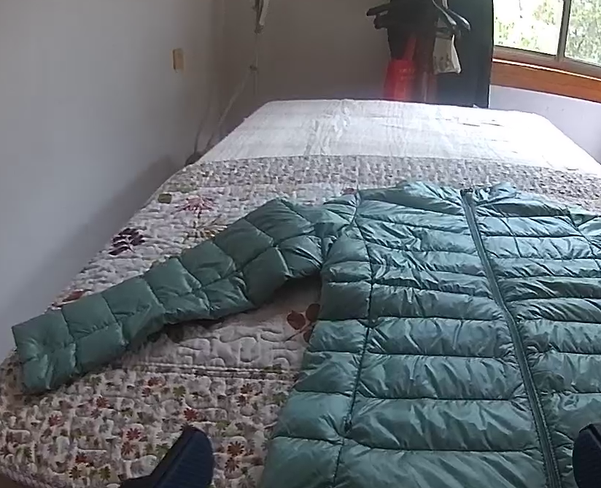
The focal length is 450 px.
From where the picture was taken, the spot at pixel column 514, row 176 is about 82.5 centimetres away.
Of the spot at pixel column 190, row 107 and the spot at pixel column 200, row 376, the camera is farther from the spot at pixel column 190, row 107.
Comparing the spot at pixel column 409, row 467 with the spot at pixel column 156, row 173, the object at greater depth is the spot at pixel column 156, row 173.
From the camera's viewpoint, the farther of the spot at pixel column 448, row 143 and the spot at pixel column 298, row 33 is the spot at pixel column 298, row 33.
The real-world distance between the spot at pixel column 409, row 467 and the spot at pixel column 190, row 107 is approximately 198.0 centimetres.
